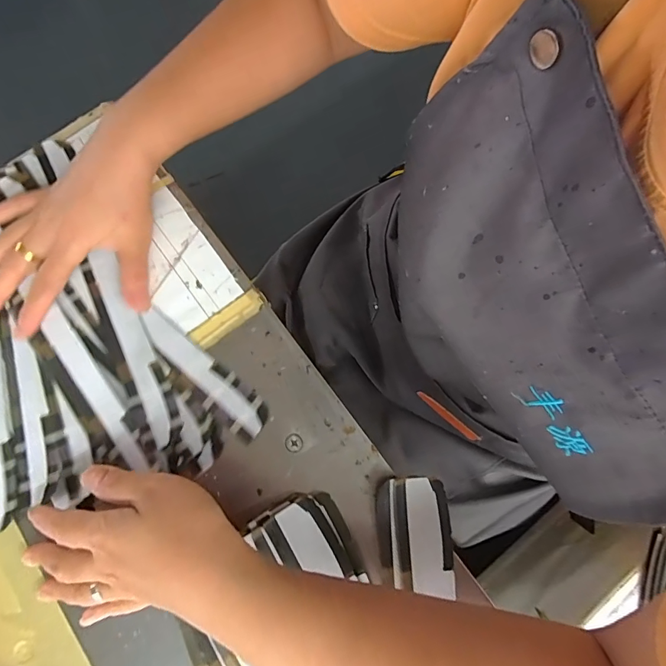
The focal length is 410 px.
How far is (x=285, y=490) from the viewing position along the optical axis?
0.942 feet

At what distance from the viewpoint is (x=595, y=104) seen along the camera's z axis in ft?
0.489

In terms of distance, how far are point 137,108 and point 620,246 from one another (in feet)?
0.974

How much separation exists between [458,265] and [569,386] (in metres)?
0.081

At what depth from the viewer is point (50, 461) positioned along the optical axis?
284 millimetres

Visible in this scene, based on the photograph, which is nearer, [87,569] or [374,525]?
[87,569]

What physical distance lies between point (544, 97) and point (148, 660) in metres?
0.383

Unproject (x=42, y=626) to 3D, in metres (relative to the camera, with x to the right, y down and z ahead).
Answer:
(-0.185, 0.185, 0.269)

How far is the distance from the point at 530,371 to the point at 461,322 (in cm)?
4.3

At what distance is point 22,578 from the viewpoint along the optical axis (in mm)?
273

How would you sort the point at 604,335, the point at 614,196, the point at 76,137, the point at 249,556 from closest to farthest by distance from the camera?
1. the point at 614,196
2. the point at 604,335
3. the point at 249,556
4. the point at 76,137

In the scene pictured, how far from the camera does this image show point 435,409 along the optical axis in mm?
411

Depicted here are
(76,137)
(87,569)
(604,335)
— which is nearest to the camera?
(604,335)

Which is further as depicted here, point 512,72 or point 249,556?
point 249,556

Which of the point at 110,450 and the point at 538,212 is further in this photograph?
the point at 110,450

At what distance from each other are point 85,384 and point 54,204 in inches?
5.04

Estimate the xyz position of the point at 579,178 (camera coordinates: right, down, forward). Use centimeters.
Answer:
(9.7, -6.2, 16.2)

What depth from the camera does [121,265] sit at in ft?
0.950

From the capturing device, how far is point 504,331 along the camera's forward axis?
217 millimetres

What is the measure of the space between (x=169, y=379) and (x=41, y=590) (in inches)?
5.92

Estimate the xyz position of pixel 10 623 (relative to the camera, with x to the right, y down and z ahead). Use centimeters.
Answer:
(-20.8, 18.5, 27.1)

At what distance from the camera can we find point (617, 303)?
169 mm

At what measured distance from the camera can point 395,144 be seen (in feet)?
2.381
